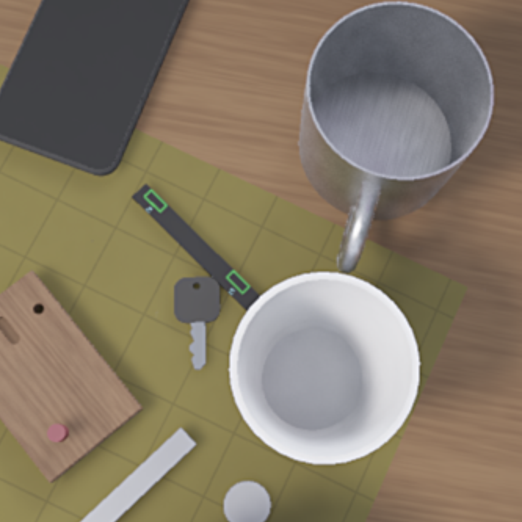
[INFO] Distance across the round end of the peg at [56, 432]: 0.9 cm
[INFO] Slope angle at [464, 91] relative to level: 89 deg
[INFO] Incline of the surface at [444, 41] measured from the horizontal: 90 deg
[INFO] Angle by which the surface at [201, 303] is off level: 0 deg
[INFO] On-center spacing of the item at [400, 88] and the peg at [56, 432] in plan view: 23.5 cm
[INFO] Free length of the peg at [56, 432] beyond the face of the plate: 1.1 cm
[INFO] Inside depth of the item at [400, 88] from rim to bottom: 8.5 cm
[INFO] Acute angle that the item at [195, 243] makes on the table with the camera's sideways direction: 45 deg
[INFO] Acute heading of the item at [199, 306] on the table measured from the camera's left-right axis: 89 deg
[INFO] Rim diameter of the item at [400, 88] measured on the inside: 9.0 cm
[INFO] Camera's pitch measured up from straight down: 11 deg
